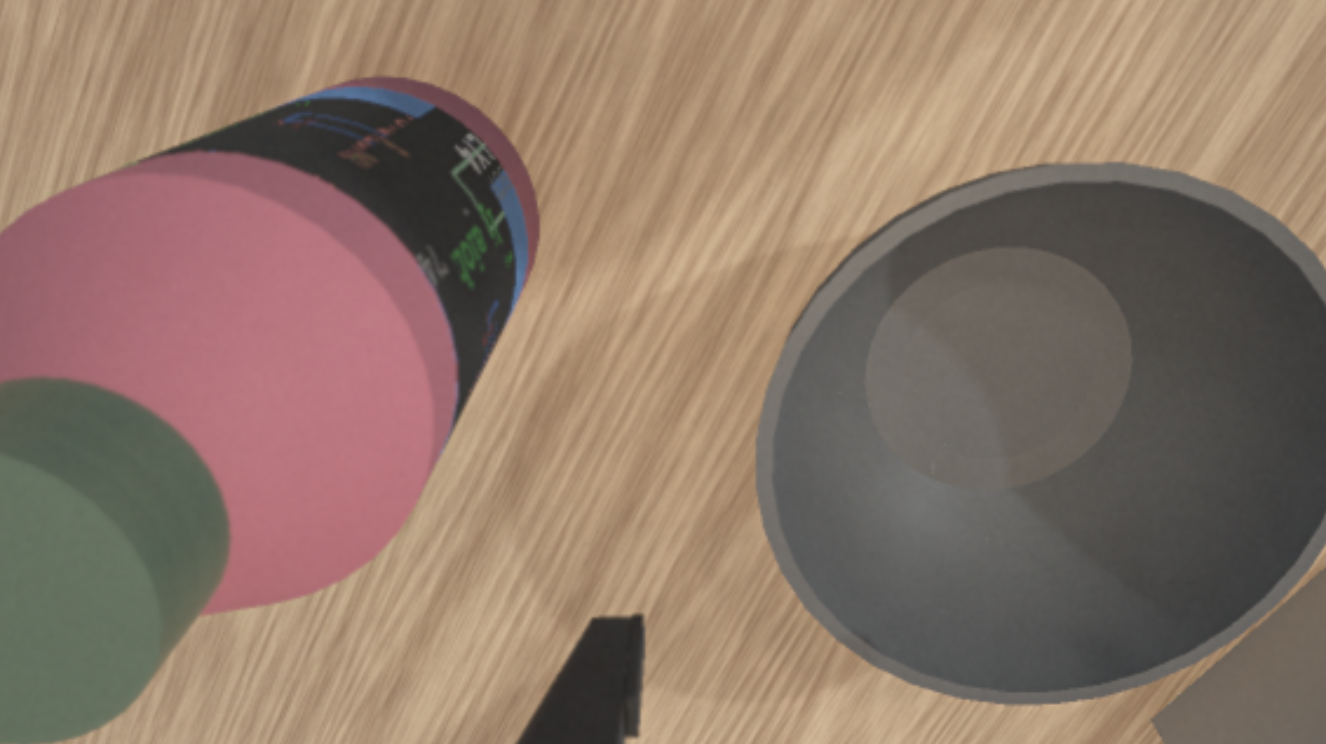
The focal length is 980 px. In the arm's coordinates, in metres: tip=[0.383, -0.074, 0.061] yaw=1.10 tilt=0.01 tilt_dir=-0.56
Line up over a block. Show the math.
Block: pixel (1315, 721)
Going straight down, the gripper lands at: (895, 362)
Offset right in the image: about 0.085 m
Offset up in the image: about -0.071 m
Image right, in the arm's axes = (cos(yaw), sin(yaw)) = (cos(1.10), sin(1.10)) = (0.454, 0.891)
Image up, in the arm's axes = (-sin(yaw), cos(yaw)) = (-0.891, 0.454)
Move = offset right * image right + offset up * image up = 0.085 * (0.454, 0.891) + (-0.071) * (-0.891, 0.454) = (0.102, 0.044) m
New position = tip + move = (0.383, -0.074) + (0.102, 0.044) = (0.485, -0.030) m
Length of the move = sqrt(0.102^2 + 0.044^2) = 0.111 m
Lined up before the move (within 0.02 m)? 0.111 >= 0.02, so no
